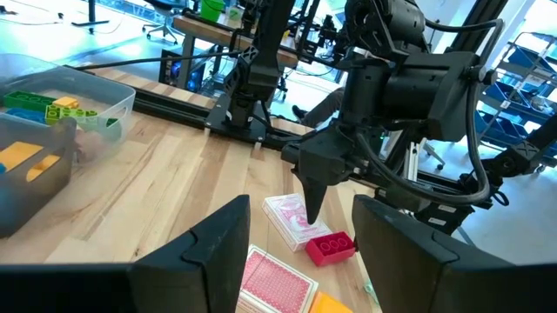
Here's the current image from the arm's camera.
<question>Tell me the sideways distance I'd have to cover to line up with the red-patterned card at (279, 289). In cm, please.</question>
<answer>For the red-patterned card at (279, 289): 1.1cm left.</answer>
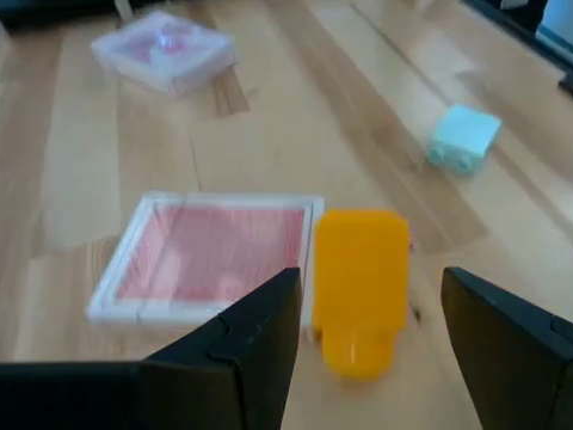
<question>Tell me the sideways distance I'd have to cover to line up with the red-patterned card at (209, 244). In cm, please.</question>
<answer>For the red-patterned card at (209, 244): 7.0cm left.</answer>
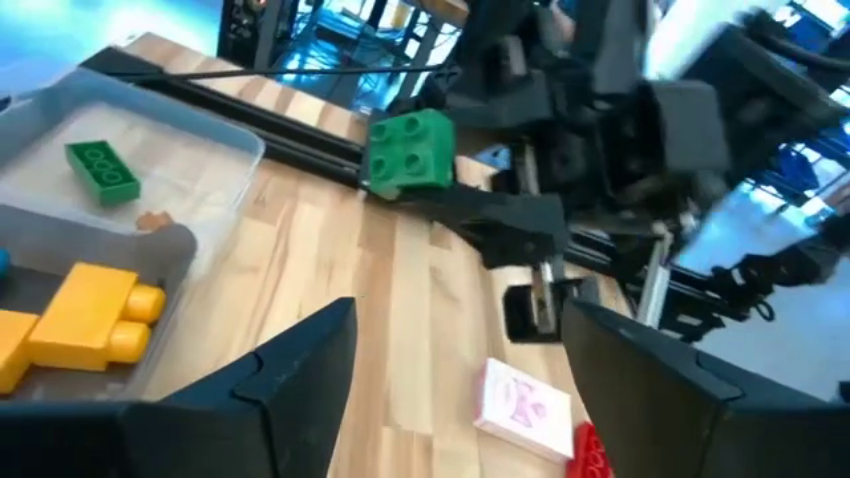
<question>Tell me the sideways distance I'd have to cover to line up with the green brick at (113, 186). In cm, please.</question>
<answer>For the green brick at (113, 186): 28.3cm left.</answer>
